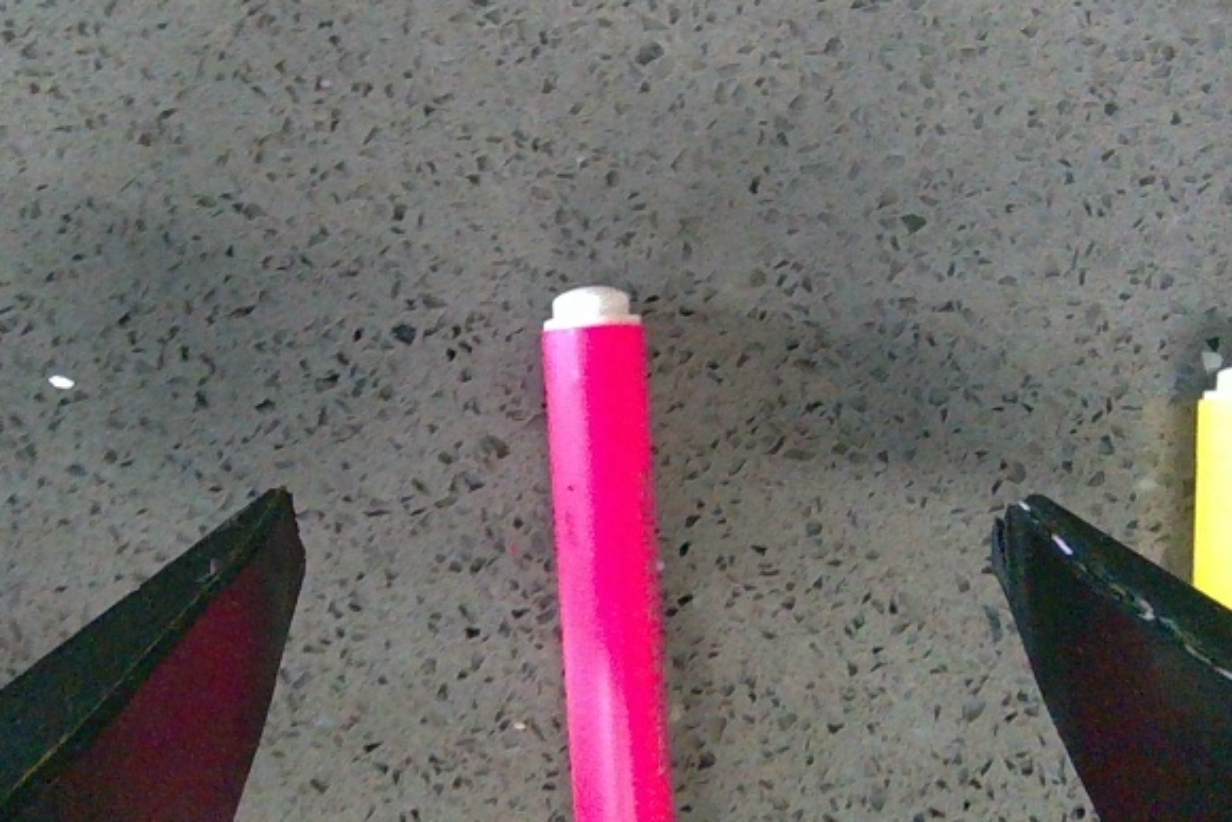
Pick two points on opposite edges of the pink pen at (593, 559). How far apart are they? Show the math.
True size ≈ 1.5 cm
Edge pixels: (556, 562), (658, 555)
Size in the image = √((658 − 556)² + (562 − 555)²) = 102 px
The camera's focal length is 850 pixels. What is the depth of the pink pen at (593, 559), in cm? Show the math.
Distance = focal length × true size / size in the image = 850 × 1.5 / 102 = 12.5 cm
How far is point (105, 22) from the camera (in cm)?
14.1
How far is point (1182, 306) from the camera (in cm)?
13.4
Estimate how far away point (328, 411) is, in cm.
13.6
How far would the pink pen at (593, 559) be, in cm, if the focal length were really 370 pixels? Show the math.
Distance = focal length × true size / size in the image = 370 × 1.5 / 102 = 5.4 cm
